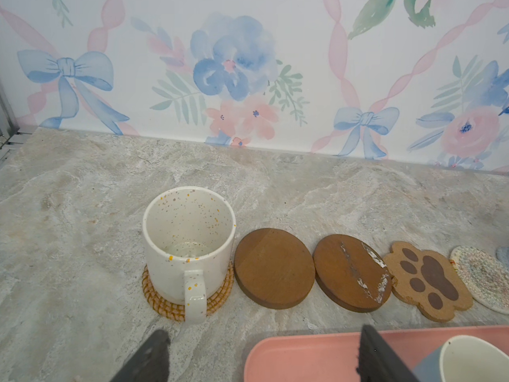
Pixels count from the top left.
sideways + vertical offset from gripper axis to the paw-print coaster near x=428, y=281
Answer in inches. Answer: 9.5 in to the right / 8.0 in down
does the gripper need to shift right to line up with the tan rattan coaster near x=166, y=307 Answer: no
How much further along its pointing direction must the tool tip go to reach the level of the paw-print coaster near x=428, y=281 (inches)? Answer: 9.0 in
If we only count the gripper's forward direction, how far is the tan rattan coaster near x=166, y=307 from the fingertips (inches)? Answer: 5.8 in
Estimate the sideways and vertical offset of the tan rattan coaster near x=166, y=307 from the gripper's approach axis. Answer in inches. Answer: 4.0 in to the left / 6.3 in down
